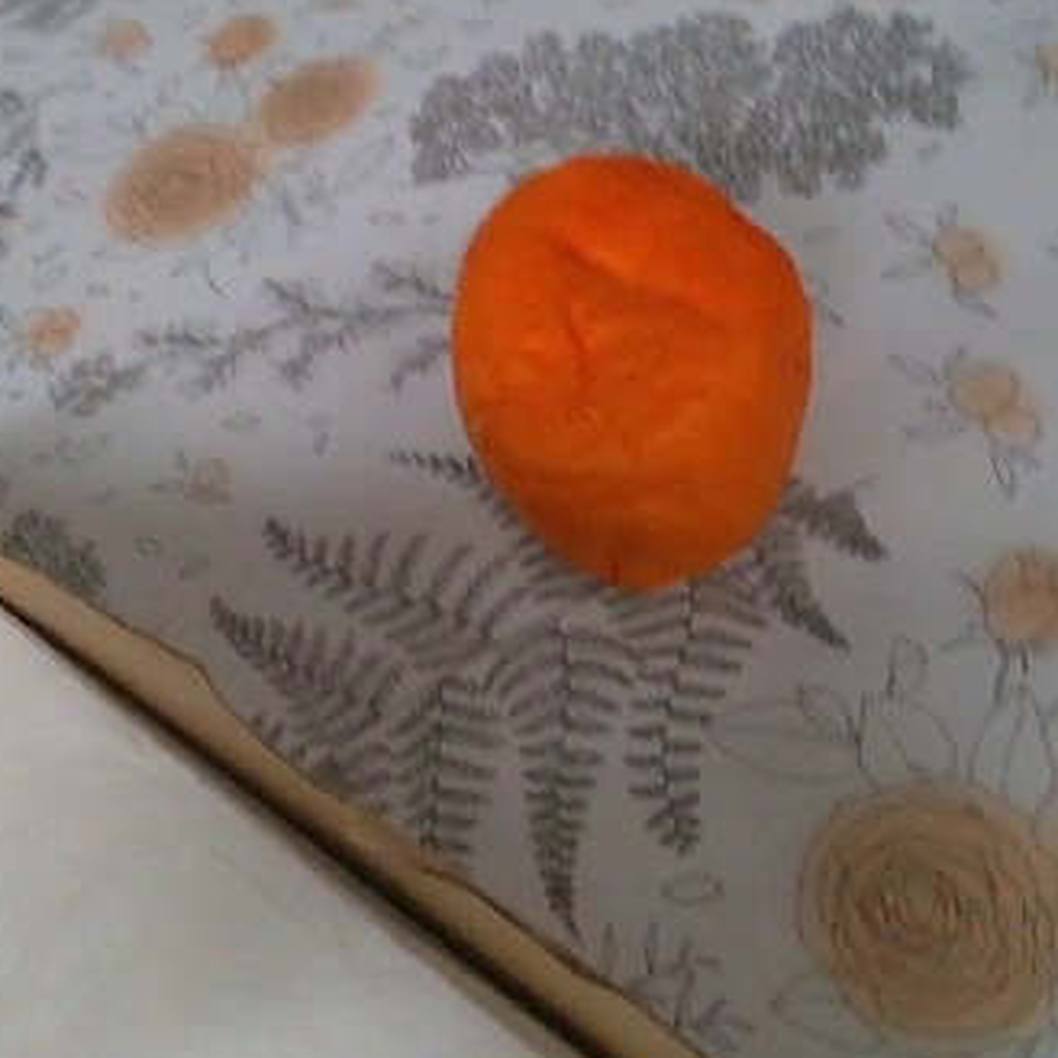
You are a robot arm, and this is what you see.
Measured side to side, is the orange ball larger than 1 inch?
Yep.
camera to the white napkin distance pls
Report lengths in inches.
About 7.1 inches.
